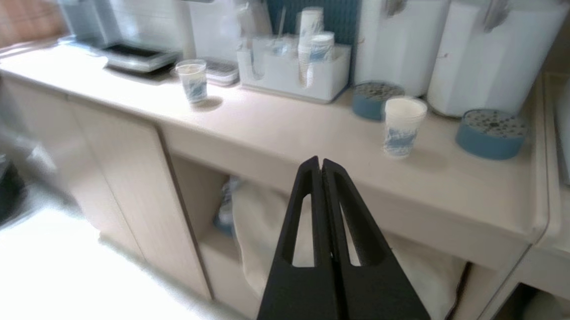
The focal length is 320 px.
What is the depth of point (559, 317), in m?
0.68
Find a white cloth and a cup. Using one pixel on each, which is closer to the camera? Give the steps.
White cloth: pixel (432, 269), depth ≈ 79.1 cm
Cup: pixel (406, 108), depth ≈ 58.9 cm
Compare the depths: 58.9 < 79.1
Closer to the camera: cup
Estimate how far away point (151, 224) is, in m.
1.19
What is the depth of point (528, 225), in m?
0.48
